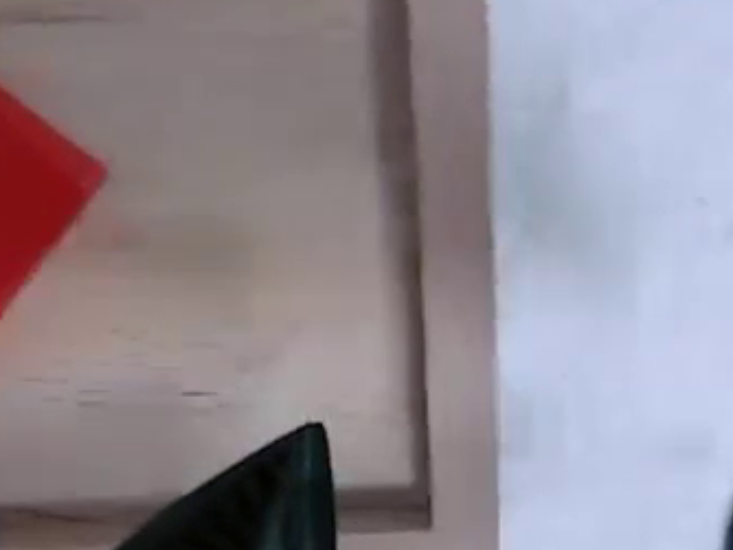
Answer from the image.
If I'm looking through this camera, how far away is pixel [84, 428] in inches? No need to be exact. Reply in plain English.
The camera sees pixel [84, 428] at a depth of 6 inches.
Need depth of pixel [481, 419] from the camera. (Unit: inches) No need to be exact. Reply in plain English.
From the lens, pixel [481, 419] is about 6 inches away.
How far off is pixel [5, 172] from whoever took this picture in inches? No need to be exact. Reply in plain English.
The z-distance from the camera to pixel [5, 172] is 6 inches.
